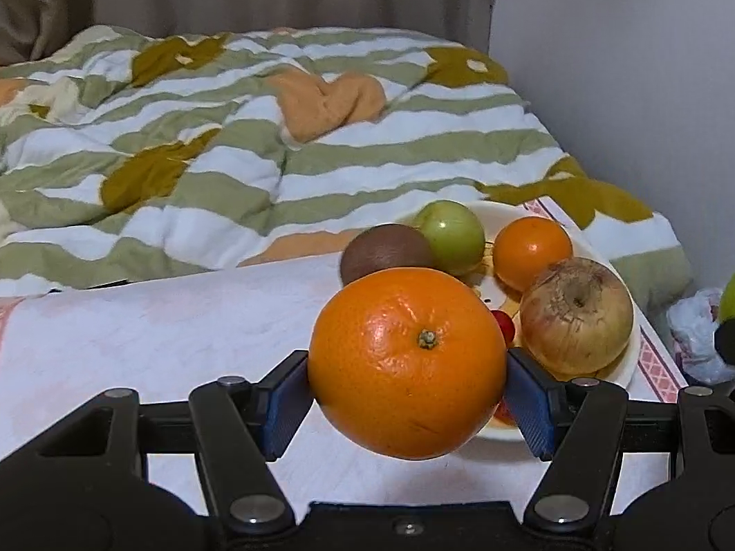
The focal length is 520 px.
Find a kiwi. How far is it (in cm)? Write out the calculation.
Position in the image: (384, 246)
Opposite edges: (340, 259), (427, 242)
Size in the image = √((427 - 340)² + (259 - 242)²) = 89 px
Actual size ≈ 5.4 cm
Distance = focal length · actual size / size in the image = 520 · 5.4 / 89 = 31.6 cm
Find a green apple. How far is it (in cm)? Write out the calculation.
Position in the image: (450, 227)
Opposite edges: (432, 202), (474, 268)
Size in the image = √((474 - 432)² + (268 - 202)²) = 78 px
Actual size ≈ 5.4 cm
Distance = focal length · actual size / size in the image = 520 · 5.4 / 78 = 36.0 cm
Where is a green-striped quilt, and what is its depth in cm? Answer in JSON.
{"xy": [124, 156], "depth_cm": 73.8}
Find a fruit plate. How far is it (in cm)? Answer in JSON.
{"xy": [496, 215], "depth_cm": 39.9}
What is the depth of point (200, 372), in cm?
29.7
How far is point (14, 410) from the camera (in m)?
0.249
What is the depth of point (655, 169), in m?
0.875
